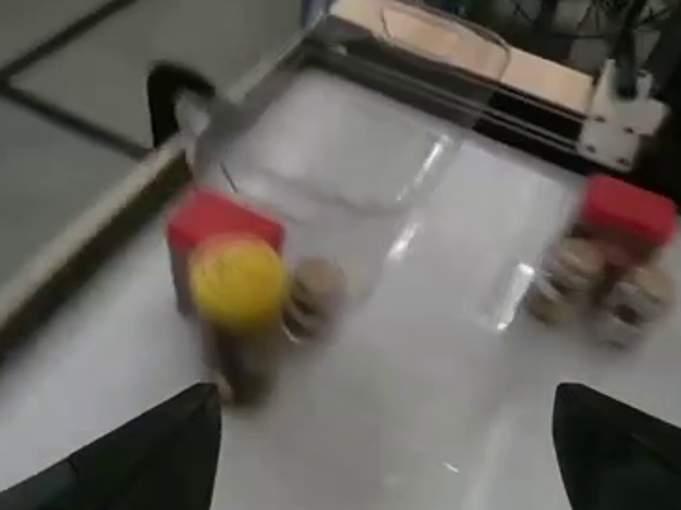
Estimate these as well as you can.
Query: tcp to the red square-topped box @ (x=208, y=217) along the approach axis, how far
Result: The remaining forward travel before the fingers are even with the red square-topped box @ (x=208, y=217) is 26.4 cm.
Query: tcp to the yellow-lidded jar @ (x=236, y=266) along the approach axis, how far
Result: The remaining forward travel before the fingers are even with the yellow-lidded jar @ (x=236, y=266) is 20.8 cm.
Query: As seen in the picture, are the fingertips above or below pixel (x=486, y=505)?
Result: In the picture, the fingertips are above pixel (x=486, y=505).
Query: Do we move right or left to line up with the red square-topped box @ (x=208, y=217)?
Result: To line up with the red square-topped box @ (x=208, y=217), the gripper must shift left.
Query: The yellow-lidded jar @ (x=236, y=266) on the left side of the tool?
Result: yes
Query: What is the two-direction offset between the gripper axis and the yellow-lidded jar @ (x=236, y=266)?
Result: To line the gripper up with the yellow-lidded jar @ (x=236, y=266) in its own frame, it should move 6.4 cm to the left and 3.1 cm down.
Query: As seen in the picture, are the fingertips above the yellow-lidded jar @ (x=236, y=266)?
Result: No.
